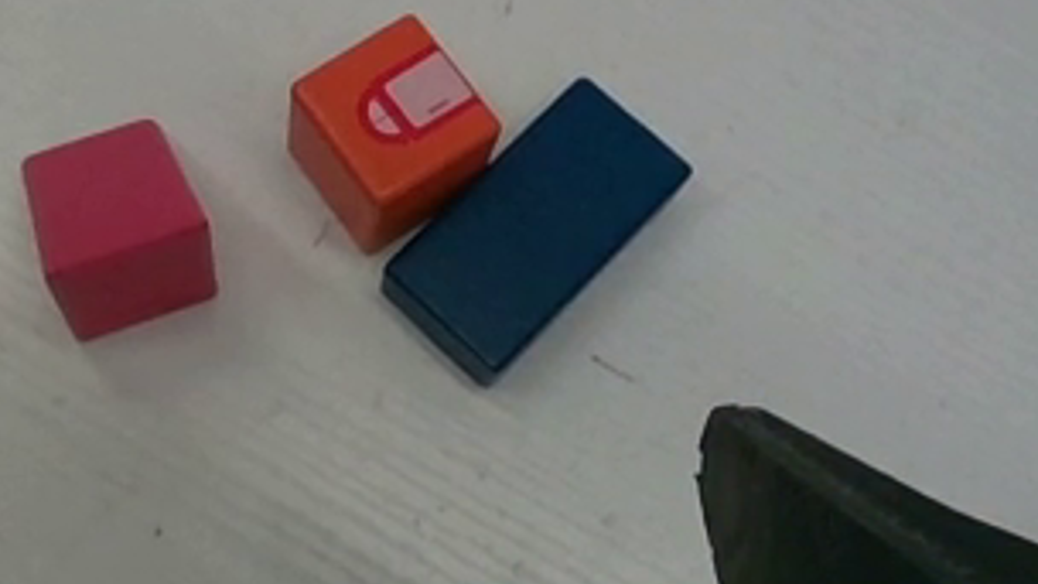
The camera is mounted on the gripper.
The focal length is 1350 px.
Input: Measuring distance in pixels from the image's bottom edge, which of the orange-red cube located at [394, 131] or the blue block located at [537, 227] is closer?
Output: The blue block.
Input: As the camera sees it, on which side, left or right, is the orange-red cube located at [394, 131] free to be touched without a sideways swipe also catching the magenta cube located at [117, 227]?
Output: Right.
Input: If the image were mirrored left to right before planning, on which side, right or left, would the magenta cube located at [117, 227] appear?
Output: Right.
